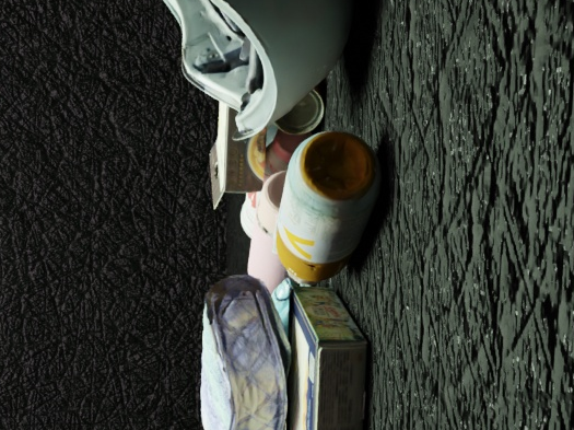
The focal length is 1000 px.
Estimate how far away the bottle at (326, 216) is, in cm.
78.4
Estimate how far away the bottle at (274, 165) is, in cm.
112.5
